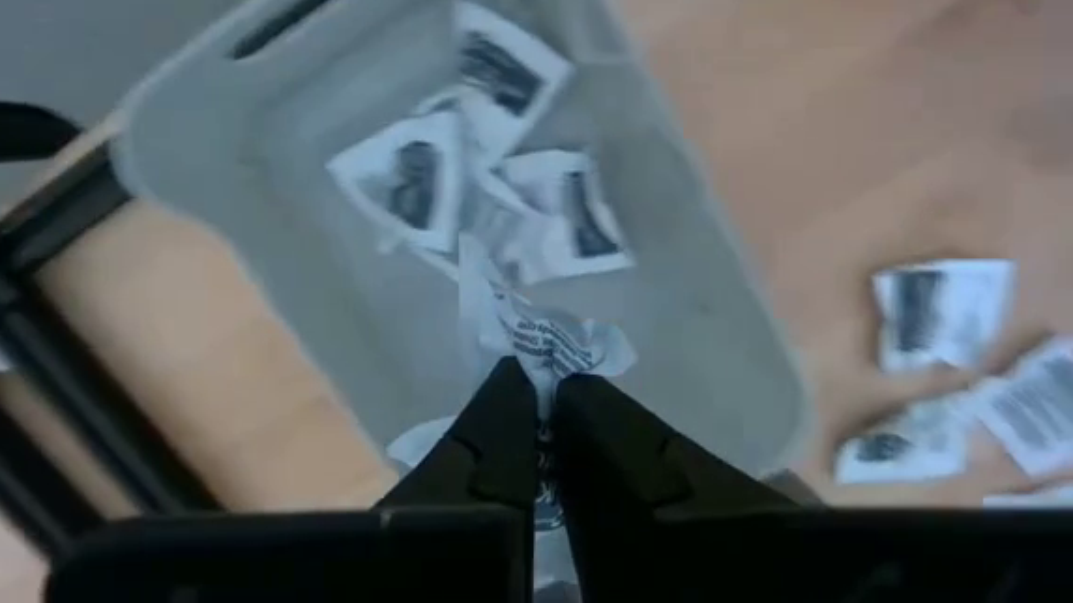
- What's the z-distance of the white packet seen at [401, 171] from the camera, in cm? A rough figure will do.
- The camera sees the white packet seen at [401, 171] at a depth of 24cm.
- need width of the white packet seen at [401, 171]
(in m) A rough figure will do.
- The span of the white packet seen at [401, 171] from edge to edge is 0.05m.
